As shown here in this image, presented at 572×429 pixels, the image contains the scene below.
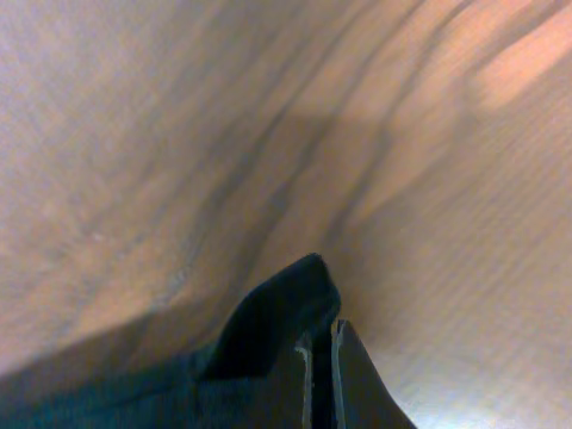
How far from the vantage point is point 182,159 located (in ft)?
0.531

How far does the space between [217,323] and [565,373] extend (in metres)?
0.126

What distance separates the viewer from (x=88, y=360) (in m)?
0.153

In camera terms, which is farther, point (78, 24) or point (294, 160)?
point (78, 24)

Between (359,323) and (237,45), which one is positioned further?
(237,45)

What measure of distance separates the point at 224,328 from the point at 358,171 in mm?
79

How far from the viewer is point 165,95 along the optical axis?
168mm

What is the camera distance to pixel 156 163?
0.535 ft

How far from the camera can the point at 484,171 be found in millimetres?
143

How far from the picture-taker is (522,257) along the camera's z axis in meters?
0.135

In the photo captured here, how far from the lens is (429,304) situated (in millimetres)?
138

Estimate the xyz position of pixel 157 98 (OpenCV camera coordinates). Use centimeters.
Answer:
(-5.4, -4.9, 16.8)

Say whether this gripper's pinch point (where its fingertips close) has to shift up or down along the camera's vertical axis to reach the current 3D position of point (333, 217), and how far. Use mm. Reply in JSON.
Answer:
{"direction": "up", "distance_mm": 33}

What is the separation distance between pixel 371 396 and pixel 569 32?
0.553 ft

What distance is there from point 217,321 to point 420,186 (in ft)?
0.304

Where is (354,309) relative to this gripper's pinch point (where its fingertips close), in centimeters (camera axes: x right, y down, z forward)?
(1.7, 0.1, 4.7)

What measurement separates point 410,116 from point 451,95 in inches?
0.73

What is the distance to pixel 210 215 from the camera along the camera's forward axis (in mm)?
156

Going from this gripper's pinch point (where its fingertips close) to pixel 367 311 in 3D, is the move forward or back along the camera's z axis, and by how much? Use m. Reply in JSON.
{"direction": "forward", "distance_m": 0.046}

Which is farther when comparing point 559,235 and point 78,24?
point 78,24

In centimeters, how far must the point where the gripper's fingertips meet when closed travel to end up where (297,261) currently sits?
5.6

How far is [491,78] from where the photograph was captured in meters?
0.148

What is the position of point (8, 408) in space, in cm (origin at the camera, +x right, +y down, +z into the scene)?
(-10.4, 7.3, 15.5)

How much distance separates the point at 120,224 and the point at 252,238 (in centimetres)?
5.4

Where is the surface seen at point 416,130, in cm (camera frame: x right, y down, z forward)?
(5.2, -3.3, 14.9)
